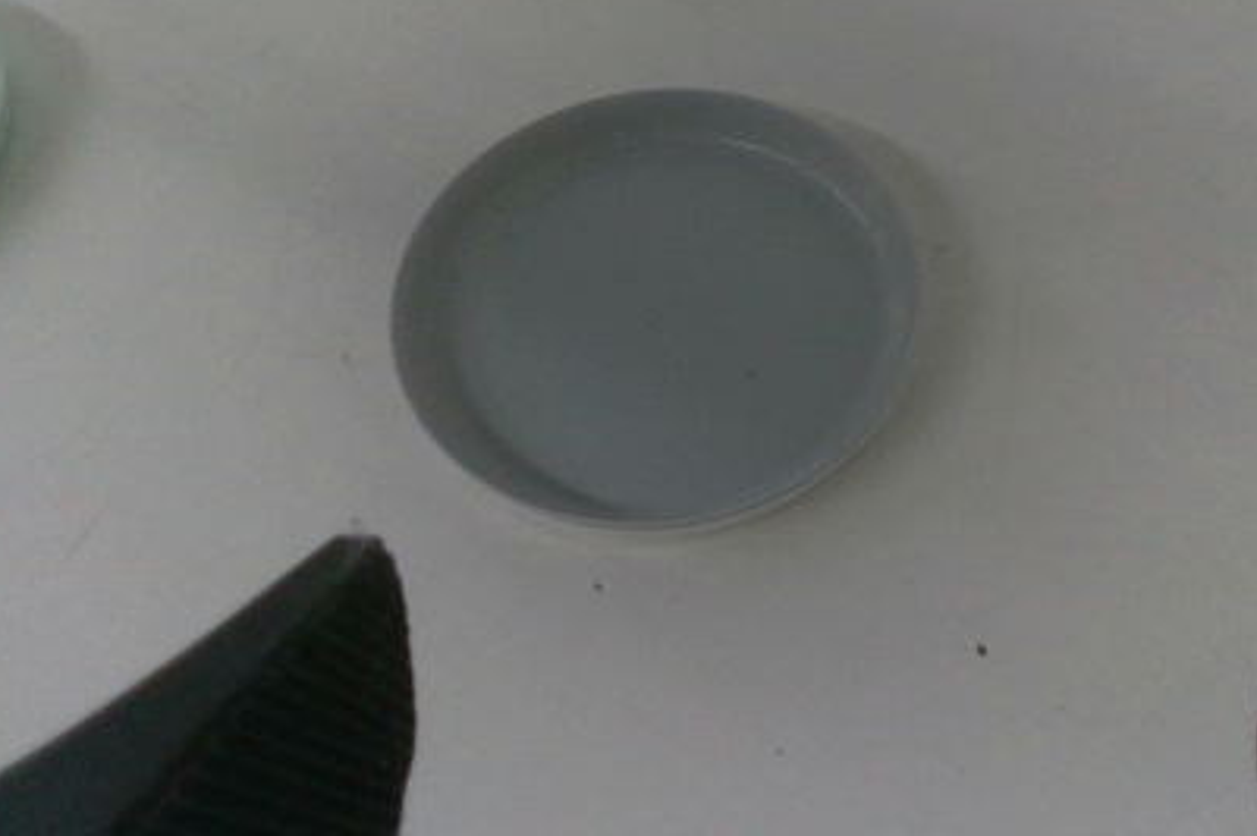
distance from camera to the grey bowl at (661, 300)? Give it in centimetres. 51.1 cm
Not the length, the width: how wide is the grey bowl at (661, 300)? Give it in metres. 0.185 m
